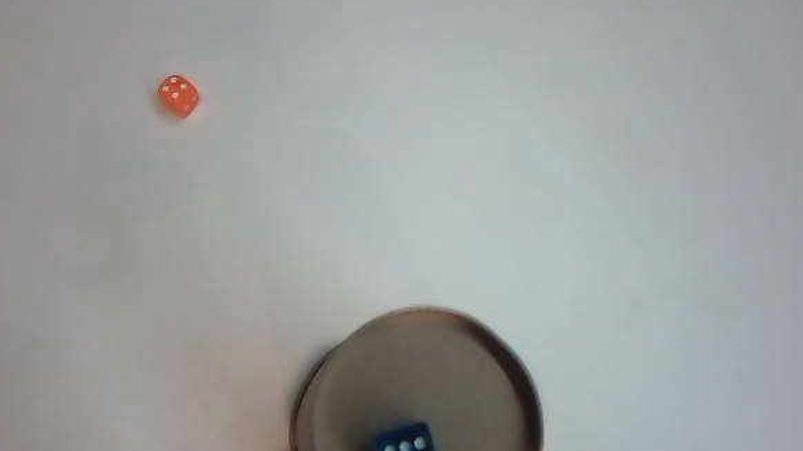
The span of the orange die at (178, 95) from edge to edge is 0.6 in.
In camera coordinates, the orange die at (178, 95) has a depth of 9.8 in.
The 3D distance between the cup at (477, 393) and the orange die at (178, 95) comes to 6.8 in.
